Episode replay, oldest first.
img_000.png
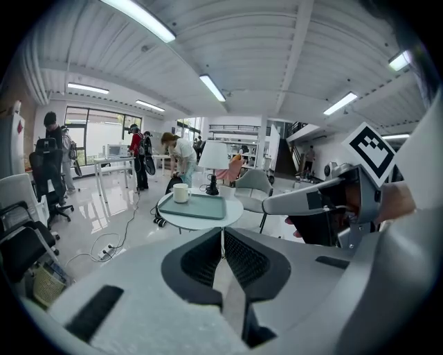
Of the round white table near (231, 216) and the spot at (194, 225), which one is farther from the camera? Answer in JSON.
{"value": "round white table near (231, 216)"}
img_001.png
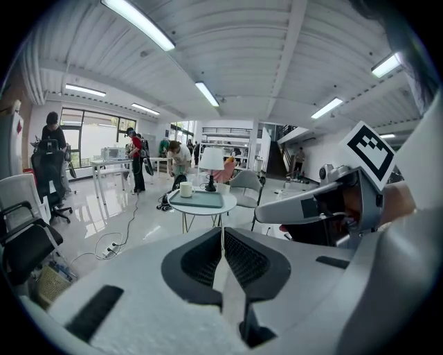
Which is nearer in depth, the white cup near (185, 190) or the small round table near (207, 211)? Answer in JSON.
{"value": "small round table"}
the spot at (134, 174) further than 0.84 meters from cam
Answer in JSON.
{"value": true}
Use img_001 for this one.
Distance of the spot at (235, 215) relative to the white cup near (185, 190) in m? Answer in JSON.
{"value_m": 1.3}
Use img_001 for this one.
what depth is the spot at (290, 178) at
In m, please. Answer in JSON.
{"value_m": 4.3}
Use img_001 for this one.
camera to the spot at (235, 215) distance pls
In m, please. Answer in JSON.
{"value_m": 1.7}
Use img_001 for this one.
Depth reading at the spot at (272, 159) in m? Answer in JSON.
{"value_m": 5.7}
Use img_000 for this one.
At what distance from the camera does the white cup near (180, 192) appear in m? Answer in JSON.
{"value_m": 0.5}
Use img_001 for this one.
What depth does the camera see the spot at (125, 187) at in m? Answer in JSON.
{"value_m": 2.2}
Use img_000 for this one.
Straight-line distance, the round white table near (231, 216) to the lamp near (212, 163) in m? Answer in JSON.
{"value_m": 0.3}
